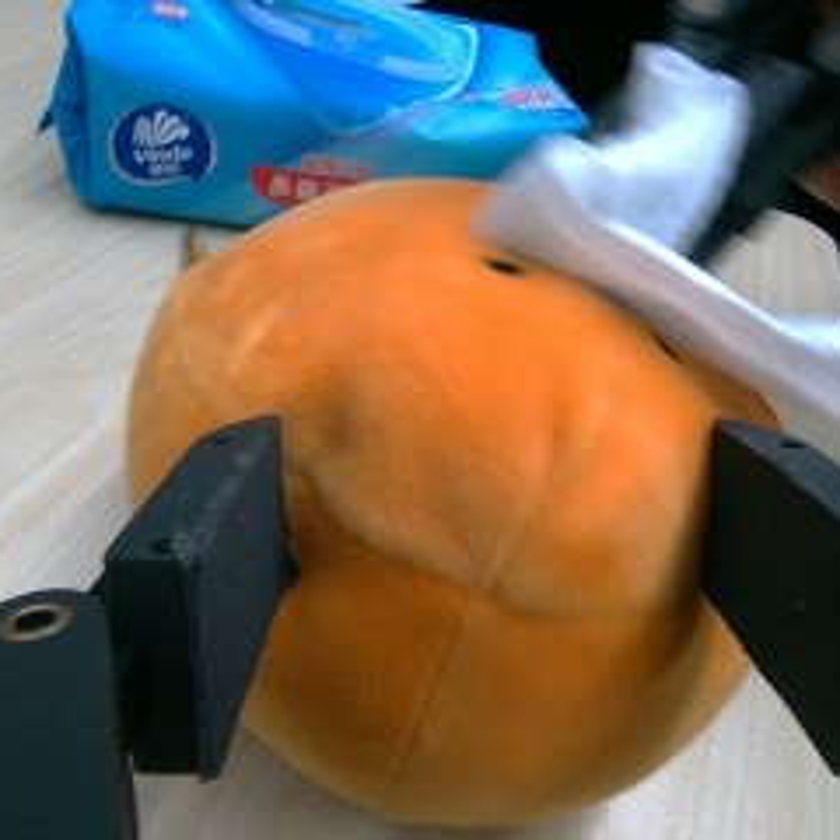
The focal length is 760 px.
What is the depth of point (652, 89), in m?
0.116
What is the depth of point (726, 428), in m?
0.093
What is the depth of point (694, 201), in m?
0.116
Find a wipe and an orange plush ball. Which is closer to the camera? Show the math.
Wipe: pixel (603, 204), depth: about 11.1 cm
Orange plush ball: pixel (502, 659), depth: about 8.6 cm
Depths: 8.6 < 11.1
Closer to the camera: orange plush ball
